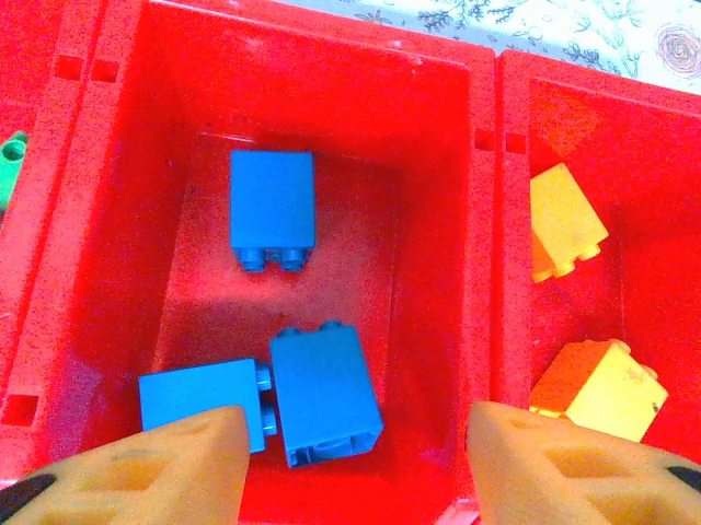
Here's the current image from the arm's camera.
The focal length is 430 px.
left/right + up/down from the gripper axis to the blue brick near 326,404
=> Left: 1.0 cm, down: 3.8 cm.
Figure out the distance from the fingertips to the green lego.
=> ~15.7 cm.
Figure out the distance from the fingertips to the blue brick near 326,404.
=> ~6.1 cm.
